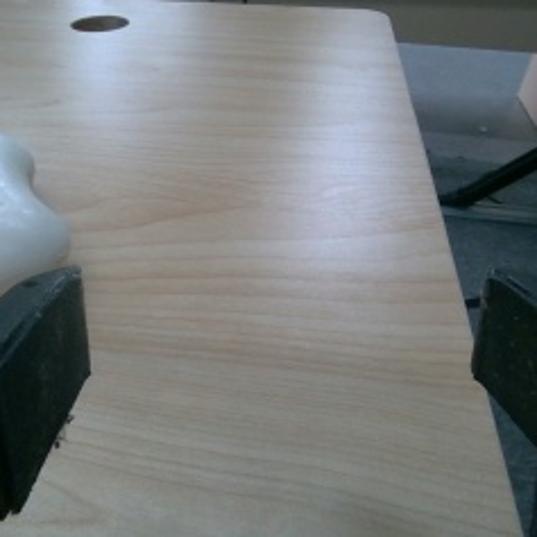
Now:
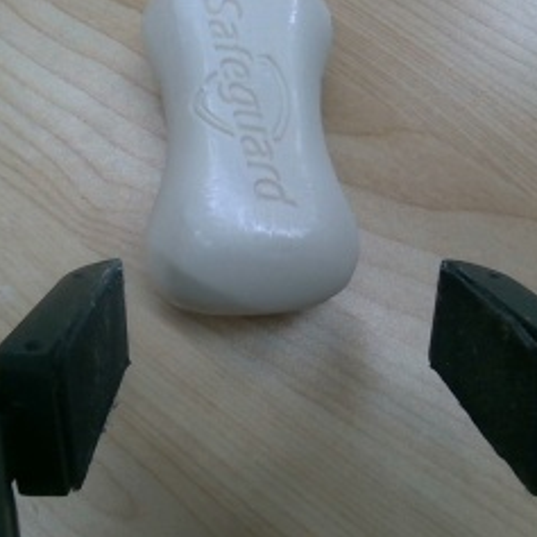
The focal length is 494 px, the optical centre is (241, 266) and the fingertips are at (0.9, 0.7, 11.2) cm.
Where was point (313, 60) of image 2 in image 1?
[12, 155]
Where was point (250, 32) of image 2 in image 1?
out of view
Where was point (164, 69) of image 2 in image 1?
out of view
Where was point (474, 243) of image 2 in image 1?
[169, 232]
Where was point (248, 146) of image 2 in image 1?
out of view
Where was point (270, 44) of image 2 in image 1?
out of view
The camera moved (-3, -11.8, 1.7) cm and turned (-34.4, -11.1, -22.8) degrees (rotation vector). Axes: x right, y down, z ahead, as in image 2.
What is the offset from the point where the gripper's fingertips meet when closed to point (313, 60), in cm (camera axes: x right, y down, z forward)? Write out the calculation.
Same point in image 1: (12, 155)
Lens distortion: small
Corrected for the turn = (12, 155) rotated by (34.4, 11.1, 22.8) degrees = (198, -343)
Parallax in y = -343 - 60 = -403 px
Pixels from centre = -343 - 266 = -609 px
Depth = (focal length × move down - pixels from centre × move ahead) / parallax = (494 × (-11.8) - (-609) × 1.7) / (-403) = (-5829.2 - (-1035.3)) / (-403) = -4793.9 / (-403) = 11.9 cm
Right of the camera = (x - centre x) × depth / focal length = (313 - 241) × 11.9 / 494 = 1.7 cm
Down from the camera = (y - centre y) × depth / focal length = (60 - 266) × 11.9 / 494 = -5.0 cm
From the fingertips = (right, down, depth) - fingertips = (1.7, -5.0, 11.9) - (0.9, 0.7, 11.2) = (0.8, -5.7, 0.7) cm
Between the fingers? no
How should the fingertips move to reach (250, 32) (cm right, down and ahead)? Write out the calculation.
Same point in image 1: out of view, so can't triangulate
Estimated depth ≈ 11.8 cm
Right of the camera = (x - centre x) × depth / focal length = (250 - 241) × 11.8 / 494 = 0.2 cm
Down from the camera = (y - centre y) × depth / focal length = (32 - 266) × 11.8 / 494 = -5.6 cm
From the fingertips = (right, down, depth) - fingertips = (0.2, -5.6, 11.8) - (0.9, 0.7, 11.2) = (-0.7, -6.3, 0.6) cm
Between the fingers? no
